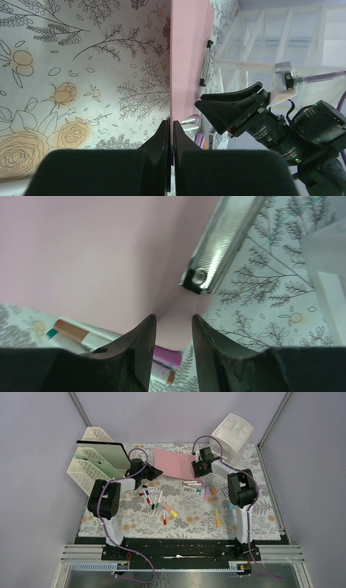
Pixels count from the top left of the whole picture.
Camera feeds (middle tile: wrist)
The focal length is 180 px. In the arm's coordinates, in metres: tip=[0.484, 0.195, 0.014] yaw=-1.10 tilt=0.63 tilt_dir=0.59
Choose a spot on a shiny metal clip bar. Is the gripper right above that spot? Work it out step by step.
Shiny metal clip bar: at (216, 241)
Where the gripper would land: (174, 315)
Gap right in the picture ≈ 0.034 m
Gap up in the picture ≈ 0.061 m
Picture right, in the arm's axes = (cos(yaw), sin(yaw)) = (cos(-1.10), sin(-1.10)) = (0.454, -0.891)
Picture up, in the arm's axes = (-sin(yaw), cos(yaw)) = (0.891, 0.454)
Move = gap right × picture right + gap up × picture up = 0.034 × (0.454, -0.891) + 0.061 × (0.891, 0.454) = (0.070, -0.003) m
Goal = tip + move = (0.484, 0.195) + (0.070, -0.003) = (0.554, 0.192) m
Distance to move = √(0.070² + (-0.003)²) = 0.070 m
Lined up (within 0.02 m)? 0.070 ≥ 0.02, so no
